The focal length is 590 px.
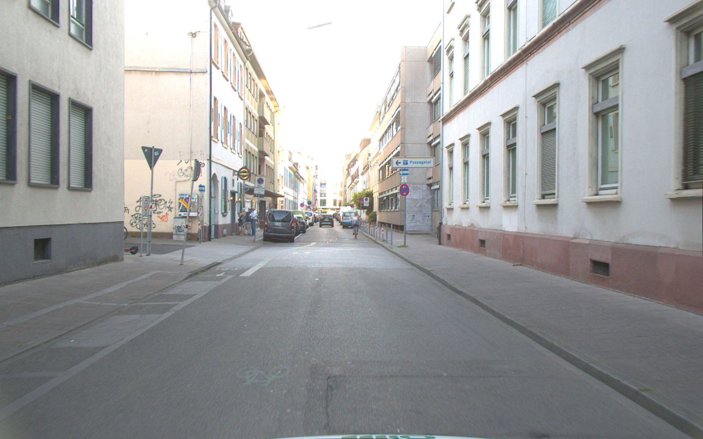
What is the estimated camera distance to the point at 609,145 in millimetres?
12293

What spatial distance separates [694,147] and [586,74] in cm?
395

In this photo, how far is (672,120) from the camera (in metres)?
9.41

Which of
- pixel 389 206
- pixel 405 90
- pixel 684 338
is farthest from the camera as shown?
pixel 389 206

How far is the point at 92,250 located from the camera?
15.2m

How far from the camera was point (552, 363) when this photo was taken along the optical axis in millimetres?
6310

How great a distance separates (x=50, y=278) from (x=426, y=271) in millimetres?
9286

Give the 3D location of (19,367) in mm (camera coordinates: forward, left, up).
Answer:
(6223, 3553, -1518)

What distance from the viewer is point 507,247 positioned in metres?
17.9

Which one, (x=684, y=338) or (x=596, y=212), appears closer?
(x=684, y=338)

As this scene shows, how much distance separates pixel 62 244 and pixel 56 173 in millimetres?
1562

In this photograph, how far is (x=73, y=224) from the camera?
1415cm

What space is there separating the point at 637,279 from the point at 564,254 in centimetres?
326

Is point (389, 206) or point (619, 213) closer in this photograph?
point (619, 213)

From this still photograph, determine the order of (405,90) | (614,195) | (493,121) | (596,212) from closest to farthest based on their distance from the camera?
(614,195)
(596,212)
(493,121)
(405,90)

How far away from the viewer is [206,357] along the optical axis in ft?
21.3

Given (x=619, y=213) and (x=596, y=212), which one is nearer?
(x=619, y=213)

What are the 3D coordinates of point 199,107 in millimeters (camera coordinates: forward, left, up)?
(29258, 7811, 5129)

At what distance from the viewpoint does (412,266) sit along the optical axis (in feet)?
59.9

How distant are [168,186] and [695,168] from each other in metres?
24.9

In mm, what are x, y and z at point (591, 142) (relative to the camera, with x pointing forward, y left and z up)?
(12307, -4875, 1465)

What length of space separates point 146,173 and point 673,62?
2512 centimetres

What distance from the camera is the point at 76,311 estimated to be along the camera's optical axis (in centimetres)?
956
